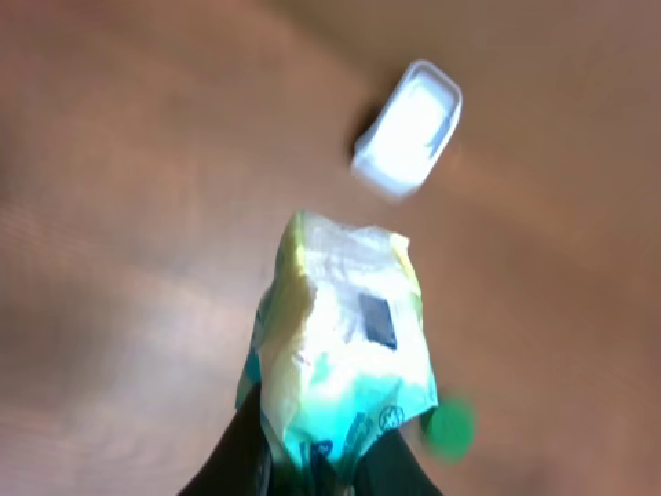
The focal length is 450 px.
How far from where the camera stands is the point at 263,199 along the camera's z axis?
21.56 inches

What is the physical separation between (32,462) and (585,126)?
73.4 cm

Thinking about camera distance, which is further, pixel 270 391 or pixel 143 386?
pixel 143 386

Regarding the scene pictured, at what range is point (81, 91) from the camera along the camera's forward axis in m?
0.469

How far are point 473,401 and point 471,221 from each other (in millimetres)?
270

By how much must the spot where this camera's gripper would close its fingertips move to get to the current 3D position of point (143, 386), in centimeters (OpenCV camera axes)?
(-18.6, 10.7, 35.2)

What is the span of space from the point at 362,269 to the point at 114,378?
1.424 feet

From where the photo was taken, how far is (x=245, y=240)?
52.6 centimetres

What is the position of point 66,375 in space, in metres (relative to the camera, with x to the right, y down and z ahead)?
(-0.254, 0.123, 0.417)

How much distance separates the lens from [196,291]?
489 mm

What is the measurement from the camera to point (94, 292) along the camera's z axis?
44.1 centimetres

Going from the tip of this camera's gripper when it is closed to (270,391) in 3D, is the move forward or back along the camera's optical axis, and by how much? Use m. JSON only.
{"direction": "back", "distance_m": 0.025}

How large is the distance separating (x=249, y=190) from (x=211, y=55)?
17.7cm

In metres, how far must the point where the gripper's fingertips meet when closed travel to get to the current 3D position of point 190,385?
0.416

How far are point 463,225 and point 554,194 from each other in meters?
0.179

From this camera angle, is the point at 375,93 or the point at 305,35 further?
the point at 375,93

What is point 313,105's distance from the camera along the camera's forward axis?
0.607 meters

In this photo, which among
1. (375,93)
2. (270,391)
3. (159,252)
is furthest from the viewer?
(375,93)

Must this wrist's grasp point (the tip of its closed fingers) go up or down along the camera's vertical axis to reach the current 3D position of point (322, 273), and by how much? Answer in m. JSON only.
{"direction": "up", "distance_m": 0.029}

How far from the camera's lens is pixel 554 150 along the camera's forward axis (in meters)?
0.656

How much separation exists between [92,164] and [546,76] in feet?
1.749

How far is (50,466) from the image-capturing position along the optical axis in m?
0.398

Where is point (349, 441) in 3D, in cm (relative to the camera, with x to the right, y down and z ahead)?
(0.3, 2.9, 6.7)

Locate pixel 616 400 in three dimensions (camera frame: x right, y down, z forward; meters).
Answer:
(0.501, 0.267, 0.797)

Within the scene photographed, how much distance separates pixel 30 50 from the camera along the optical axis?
45.2 cm

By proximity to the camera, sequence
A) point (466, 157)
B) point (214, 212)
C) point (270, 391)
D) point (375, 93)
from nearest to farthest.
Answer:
1. point (270, 391)
2. point (214, 212)
3. point (375, 93)
4. point (466, 157)

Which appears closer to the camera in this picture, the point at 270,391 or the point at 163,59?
the point at 270,391
